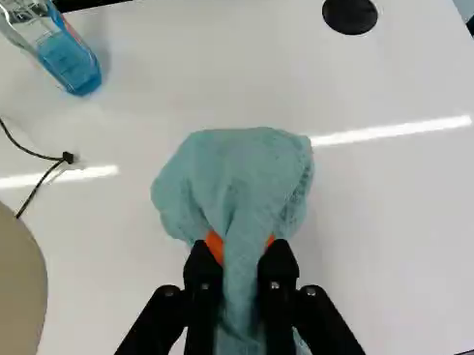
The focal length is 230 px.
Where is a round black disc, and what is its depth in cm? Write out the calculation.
Position in the image: (350, 14)
Edge pixels: (322, 13), (377, 13)
Apparent span = 377 - 322 = 55 px
Actual span ≈ 9.1 cm
Distance = focal length * actual span / apparent span = 230 * 9.1 / 55 = 38.1 cm
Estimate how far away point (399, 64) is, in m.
0.355
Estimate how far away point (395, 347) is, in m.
0.271
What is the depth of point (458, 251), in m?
0.294
